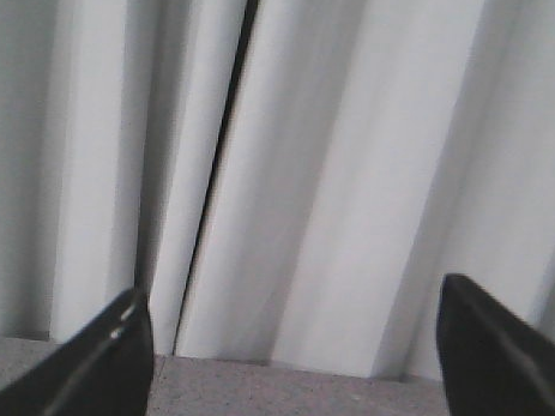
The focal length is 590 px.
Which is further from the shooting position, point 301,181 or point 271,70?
point 301,181

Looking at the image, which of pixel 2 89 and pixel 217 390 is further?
pixel 217 390

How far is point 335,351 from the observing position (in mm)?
729

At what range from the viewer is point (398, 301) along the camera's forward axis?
68.3cm

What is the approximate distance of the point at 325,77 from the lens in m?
0.598

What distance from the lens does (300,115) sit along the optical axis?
0.609 m

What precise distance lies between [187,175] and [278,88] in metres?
0.129

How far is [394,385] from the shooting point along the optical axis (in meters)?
0.721

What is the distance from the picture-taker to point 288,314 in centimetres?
73.4

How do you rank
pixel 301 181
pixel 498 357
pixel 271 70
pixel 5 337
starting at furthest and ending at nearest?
pixel 5 337
pixel 301 181
pixel 271 70
pixel 498 357

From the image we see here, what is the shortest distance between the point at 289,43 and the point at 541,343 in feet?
1.643

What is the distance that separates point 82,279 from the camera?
0.666m

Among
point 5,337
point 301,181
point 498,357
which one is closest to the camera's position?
point 498,357

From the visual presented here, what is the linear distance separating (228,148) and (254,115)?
0.045 metres

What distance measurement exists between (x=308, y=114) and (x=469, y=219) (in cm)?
22.6

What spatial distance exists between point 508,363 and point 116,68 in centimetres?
52.3

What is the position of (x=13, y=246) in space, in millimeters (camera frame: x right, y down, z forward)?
(-291, 41, 668)

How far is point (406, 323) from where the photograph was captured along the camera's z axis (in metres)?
0.722

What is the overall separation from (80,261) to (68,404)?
609mm

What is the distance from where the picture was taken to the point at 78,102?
579 mm

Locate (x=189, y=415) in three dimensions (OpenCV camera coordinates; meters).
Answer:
(-0.090, 0.213, 0.634)

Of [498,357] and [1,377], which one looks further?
[1,377]

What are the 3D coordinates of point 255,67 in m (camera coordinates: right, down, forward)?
(-0.021, -0.135, 0.559)
